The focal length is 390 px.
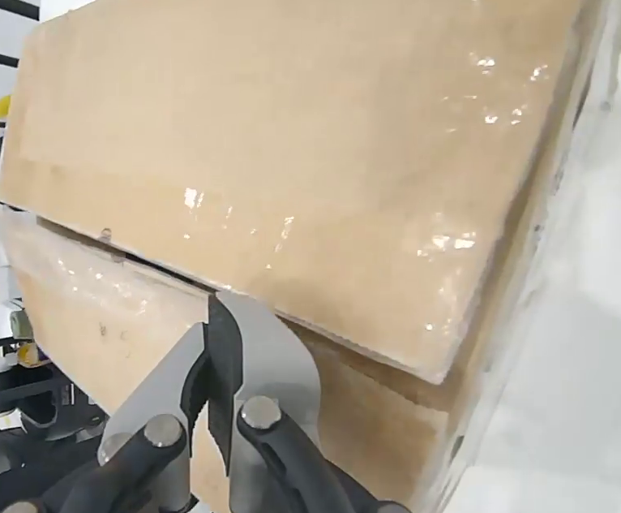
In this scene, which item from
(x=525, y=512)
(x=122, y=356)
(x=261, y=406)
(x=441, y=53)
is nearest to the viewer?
(x=261, y=406)

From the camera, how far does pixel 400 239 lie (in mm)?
112

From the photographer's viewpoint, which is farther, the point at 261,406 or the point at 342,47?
the point at 342,47

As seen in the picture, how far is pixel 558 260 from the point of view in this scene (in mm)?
246

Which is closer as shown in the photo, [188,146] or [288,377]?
[288,377]

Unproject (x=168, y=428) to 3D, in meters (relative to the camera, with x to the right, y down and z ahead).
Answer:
(-0.029, 0.036, 0.073)

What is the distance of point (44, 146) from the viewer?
22.5 cm

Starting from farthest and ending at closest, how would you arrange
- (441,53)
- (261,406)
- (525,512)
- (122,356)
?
1. (525,512)
2. (122,356)
3. (441,53)
4. (261,406)

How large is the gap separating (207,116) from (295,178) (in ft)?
0.15

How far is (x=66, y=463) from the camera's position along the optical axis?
2.296 ft

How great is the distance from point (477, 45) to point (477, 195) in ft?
0.12

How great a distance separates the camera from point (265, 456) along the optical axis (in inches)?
2.76

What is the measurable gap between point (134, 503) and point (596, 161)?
26.5cm

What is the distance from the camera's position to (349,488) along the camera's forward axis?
73mm

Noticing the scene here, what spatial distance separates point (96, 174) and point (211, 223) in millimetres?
89

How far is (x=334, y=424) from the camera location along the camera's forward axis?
0.382 feet

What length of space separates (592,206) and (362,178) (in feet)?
0.59

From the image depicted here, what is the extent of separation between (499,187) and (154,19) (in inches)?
5.95

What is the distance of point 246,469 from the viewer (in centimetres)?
7.4

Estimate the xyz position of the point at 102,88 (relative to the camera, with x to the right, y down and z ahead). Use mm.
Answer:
(-100, -82, 180)

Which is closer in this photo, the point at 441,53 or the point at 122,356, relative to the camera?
the point at 441,53

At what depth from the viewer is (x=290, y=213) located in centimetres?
12.3

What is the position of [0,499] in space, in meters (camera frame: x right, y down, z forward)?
(-0.579, 0.461, 0.587)
